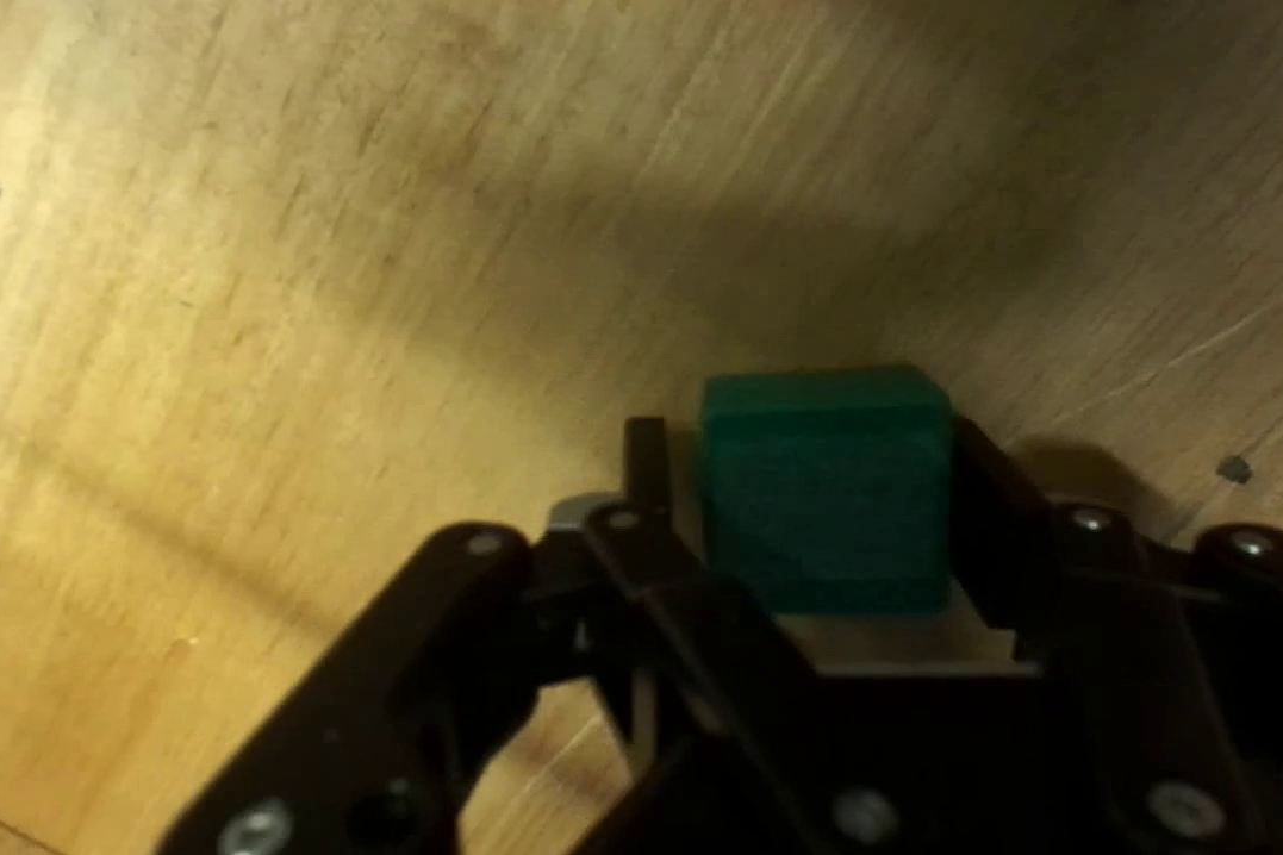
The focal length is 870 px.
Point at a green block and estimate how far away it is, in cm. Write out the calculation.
Location: (829, 500)
Edges: (700, 488), (949, 493)
Size in the image = √((949 - 700)² + (493 - 488)²) = 249 px
Real size ≈ 4.1 cm
Distance from the camera = focal length · real size / size in the image = 870 · 4.1 / 249 = 14.3 cm
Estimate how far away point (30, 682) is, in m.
0.205
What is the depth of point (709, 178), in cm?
16.4
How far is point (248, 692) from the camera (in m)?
0.200
